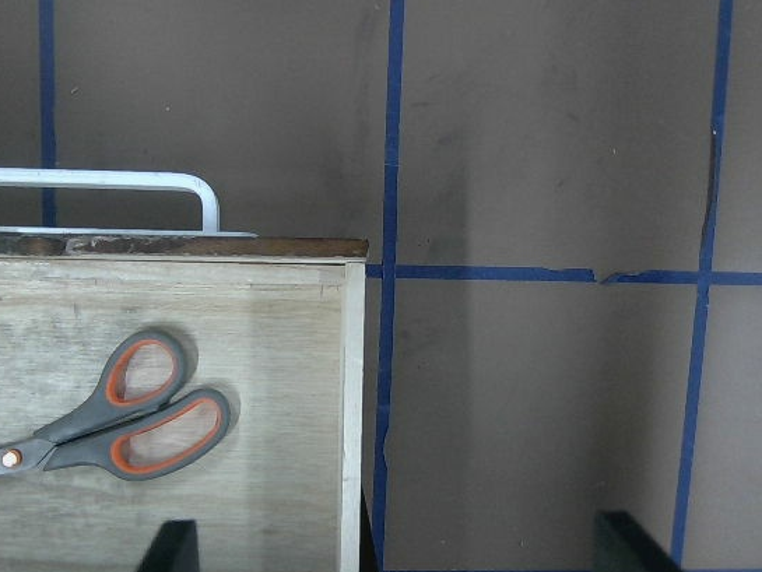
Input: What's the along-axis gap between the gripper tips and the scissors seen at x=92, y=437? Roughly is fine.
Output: Counting only the direction the gripper points, the scissors seen at x=92, y=437 is ahead of the jaw tips by 7 inches.
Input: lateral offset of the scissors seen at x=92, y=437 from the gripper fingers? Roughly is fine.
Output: The side offset from the fingertips to the scissors seen at x=92, y=437 works out to 6 inches to the left.
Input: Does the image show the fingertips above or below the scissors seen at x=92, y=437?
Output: In the image, the fingertips are below the scissors seen at x=92, y=437.
